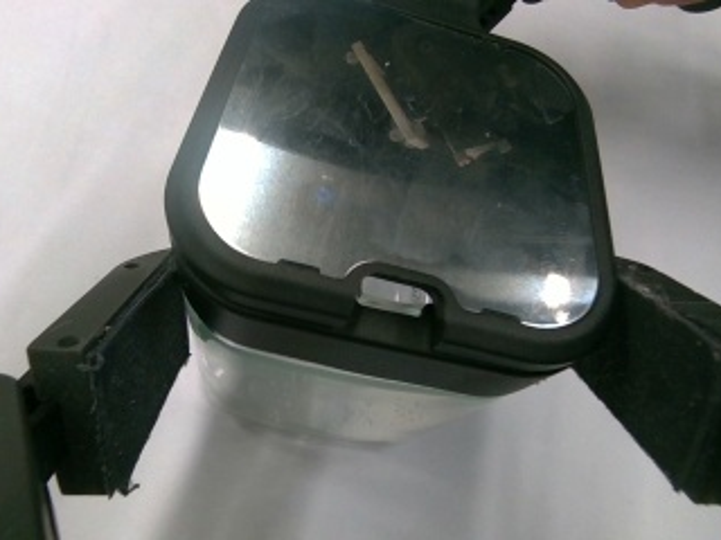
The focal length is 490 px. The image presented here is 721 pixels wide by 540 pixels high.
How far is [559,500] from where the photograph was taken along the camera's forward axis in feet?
0.49

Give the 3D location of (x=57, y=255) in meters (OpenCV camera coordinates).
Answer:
(-0.097, -0.005, 0.148)

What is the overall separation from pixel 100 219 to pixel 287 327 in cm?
11.7

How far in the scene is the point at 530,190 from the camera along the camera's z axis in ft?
0.28

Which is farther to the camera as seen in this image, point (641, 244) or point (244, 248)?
point (641, 244)

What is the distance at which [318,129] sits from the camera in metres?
0.08

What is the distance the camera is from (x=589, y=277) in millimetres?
80

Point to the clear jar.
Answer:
[345,399]

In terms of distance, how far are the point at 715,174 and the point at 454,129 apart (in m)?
0.21

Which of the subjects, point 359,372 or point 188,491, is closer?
point 359,372

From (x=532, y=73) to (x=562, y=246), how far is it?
3.9 cm

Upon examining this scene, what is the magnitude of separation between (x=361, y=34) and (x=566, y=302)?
0.06 meters

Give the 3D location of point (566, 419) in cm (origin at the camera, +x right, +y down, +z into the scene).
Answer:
(6.6, 4.8, 16.2)

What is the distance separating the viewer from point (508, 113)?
0.301ft

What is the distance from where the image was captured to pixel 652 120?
24.2 centimetres

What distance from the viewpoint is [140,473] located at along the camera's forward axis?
0.415ft

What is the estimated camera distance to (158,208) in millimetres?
164

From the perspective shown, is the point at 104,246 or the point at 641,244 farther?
the point at 641,244
